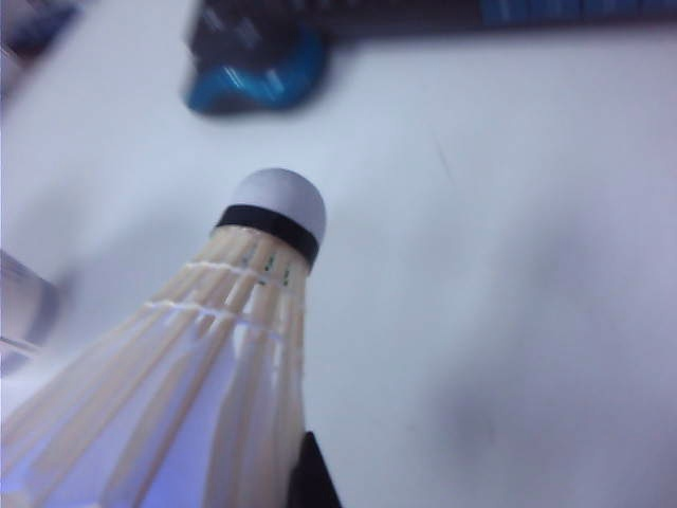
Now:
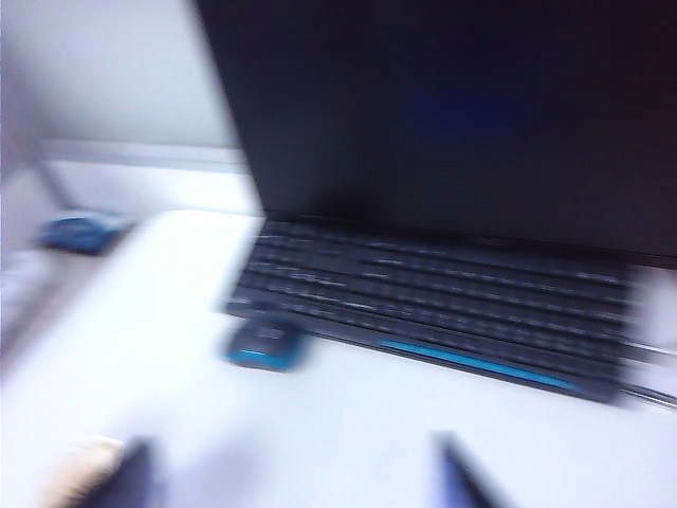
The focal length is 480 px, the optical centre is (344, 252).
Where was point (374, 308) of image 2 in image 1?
out of view
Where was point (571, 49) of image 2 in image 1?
out of view
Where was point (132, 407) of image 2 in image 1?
[62, 209]
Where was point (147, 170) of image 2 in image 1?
out of view
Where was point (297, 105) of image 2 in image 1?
out of view
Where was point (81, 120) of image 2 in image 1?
out of view
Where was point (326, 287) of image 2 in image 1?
out of view
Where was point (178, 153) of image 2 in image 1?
out of view
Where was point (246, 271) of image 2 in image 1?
out of view
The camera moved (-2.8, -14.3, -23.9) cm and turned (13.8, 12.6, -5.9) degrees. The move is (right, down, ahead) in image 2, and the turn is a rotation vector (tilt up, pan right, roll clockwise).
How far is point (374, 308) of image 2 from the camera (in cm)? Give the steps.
Same point in image 1: out of view, so can't triangulate
Depth by eye ≈ 52.1 cm
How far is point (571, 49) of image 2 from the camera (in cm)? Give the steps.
Same point in image 1: out of view, so can't triangulate
Depth by eye ≈ 33.8 cm
